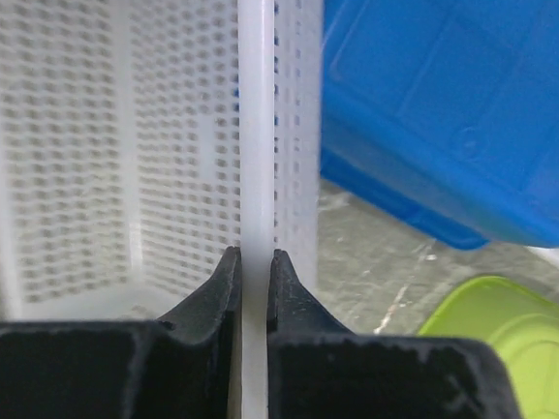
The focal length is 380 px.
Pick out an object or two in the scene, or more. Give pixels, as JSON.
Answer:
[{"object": "mesh wall", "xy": [97, 142]}]

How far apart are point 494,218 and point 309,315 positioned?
0.243 metres

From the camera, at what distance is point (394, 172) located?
0.278 meters

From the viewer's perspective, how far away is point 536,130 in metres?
0.258

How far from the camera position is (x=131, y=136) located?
267 mm

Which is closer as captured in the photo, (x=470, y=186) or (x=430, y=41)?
(x=430, y=41)

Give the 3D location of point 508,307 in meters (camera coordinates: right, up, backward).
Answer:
(0.228, -0.098, -0.374)

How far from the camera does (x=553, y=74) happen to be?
0.253 m

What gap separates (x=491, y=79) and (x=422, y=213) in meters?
0.157

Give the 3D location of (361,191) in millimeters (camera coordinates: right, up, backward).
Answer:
(80, 18, -370)

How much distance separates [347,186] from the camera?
14.40 inches

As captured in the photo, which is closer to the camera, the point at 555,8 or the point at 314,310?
the point at 314,310

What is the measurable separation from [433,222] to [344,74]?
213 millimetres

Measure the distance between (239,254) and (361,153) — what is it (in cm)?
16.6

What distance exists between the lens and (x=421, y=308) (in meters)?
0.412

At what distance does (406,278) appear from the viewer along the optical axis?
40.3 cm

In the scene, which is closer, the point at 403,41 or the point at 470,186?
the point at 403,41

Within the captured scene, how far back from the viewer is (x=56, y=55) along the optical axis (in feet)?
0.736
